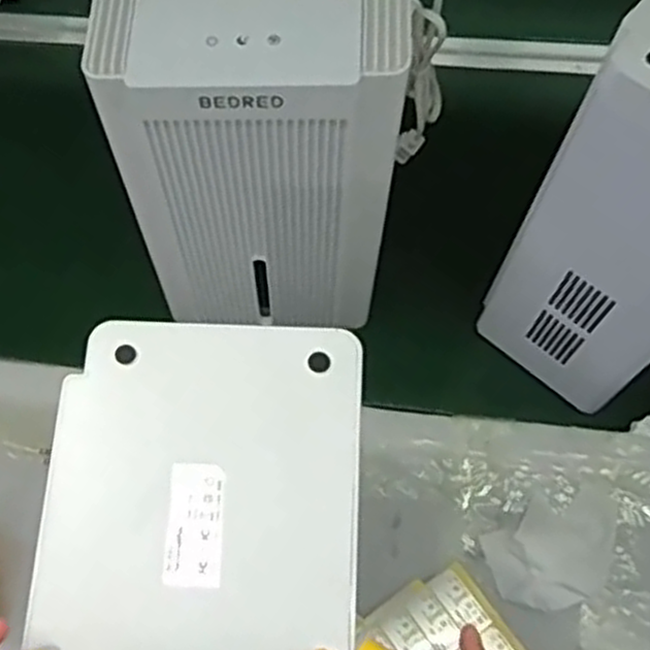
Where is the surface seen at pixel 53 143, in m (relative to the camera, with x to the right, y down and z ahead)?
(-0.319, -0.213, 0.911)

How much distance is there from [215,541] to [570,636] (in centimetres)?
42.9

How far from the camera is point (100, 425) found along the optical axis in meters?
0.364

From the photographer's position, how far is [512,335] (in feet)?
2.416

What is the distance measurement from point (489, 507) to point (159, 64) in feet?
1.482

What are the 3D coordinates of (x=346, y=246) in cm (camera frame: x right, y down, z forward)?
(1.4, -6.0, 62.5)

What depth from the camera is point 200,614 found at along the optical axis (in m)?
0.333

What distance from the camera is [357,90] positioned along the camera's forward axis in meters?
0.469

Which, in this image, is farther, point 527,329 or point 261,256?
point 527,329

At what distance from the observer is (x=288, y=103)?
47.6 centimetres

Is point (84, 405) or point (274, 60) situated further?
point (274, 60)

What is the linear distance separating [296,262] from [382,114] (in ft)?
0.571

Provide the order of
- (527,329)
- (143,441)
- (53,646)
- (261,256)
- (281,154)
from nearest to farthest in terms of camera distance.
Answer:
(53,646), (143,441), (281,154), (261,256), (527,329)

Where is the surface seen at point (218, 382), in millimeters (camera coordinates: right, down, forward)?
(-51, 27, 373)

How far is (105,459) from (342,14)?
0.955ft

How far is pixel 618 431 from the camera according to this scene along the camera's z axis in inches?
28.10

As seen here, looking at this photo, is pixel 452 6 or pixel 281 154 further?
pixel 452 6

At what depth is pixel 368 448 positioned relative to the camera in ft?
2.347

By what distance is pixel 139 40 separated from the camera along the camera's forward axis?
1.545 feet

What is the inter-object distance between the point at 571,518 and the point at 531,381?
0.134 meters

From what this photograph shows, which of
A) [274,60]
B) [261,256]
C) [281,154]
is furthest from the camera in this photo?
[261,256]

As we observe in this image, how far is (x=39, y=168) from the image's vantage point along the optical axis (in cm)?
90.6

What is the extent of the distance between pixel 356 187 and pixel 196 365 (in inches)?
9.10
